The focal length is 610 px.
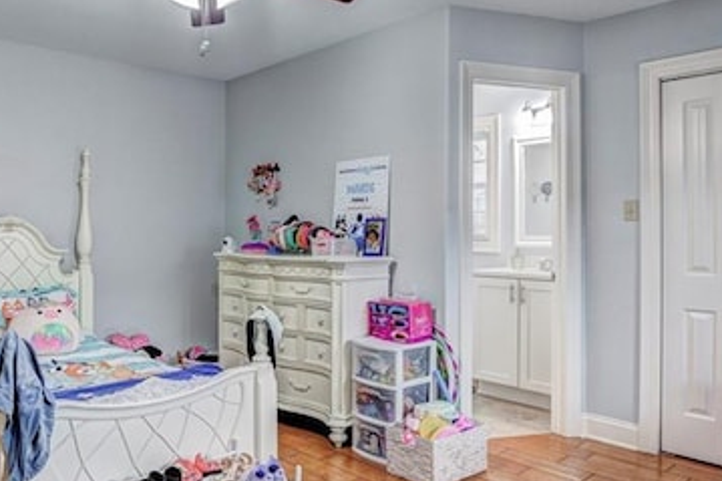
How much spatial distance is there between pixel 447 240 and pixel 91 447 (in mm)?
2178

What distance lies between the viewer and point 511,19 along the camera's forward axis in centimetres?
376

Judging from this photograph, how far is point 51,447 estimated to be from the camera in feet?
6.94

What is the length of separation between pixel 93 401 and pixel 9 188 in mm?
2259

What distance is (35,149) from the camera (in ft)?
13.3

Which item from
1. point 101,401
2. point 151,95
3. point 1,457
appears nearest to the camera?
point 1,457

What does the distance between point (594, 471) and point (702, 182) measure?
66.3 inches

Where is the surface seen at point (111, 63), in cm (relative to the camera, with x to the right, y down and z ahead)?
(-190, -135, 442)

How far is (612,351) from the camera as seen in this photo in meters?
3.91

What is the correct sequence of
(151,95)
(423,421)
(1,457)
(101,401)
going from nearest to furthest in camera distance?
(1,457) → (101,401) → (423,421) → (151,95)

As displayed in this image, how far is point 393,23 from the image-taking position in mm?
3811

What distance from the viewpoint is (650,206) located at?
3.74m

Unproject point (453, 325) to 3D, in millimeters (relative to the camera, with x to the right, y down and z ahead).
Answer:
(517, 482, 3638)

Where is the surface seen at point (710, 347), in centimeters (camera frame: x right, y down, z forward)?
(189, 58, 362)

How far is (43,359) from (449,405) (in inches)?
89.3

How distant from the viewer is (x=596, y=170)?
3935 mm

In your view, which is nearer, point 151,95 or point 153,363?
point 153,363

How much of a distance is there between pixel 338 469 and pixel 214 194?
269cm

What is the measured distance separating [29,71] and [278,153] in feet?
6.14

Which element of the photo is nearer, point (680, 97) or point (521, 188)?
point (680, 97)

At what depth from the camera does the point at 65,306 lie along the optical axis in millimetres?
3609

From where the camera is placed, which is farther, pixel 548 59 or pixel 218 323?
pixel 218 323

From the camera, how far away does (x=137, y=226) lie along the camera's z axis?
4.62 meters
